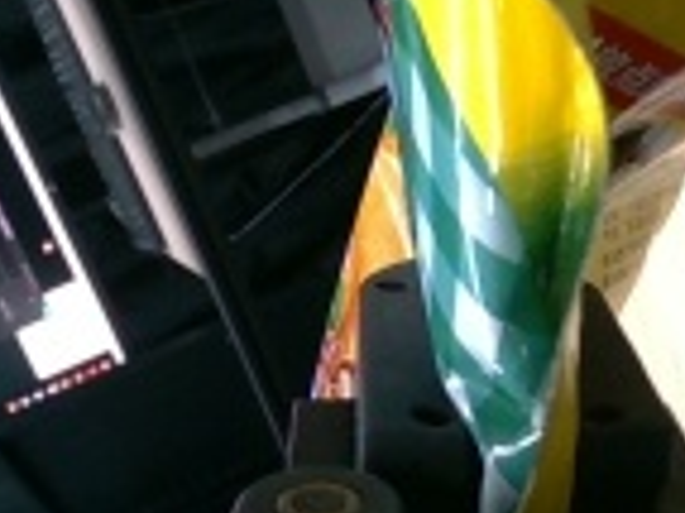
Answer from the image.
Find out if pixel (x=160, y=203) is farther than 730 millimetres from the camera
Yep
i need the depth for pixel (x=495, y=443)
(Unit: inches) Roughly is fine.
3 inches
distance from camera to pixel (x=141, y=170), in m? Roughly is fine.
1.47 metres
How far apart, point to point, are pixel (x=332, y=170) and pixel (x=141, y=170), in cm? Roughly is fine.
64 centimetres
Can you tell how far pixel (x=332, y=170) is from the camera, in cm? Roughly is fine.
205 centimetres
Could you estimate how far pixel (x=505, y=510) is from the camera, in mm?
80 millimetres
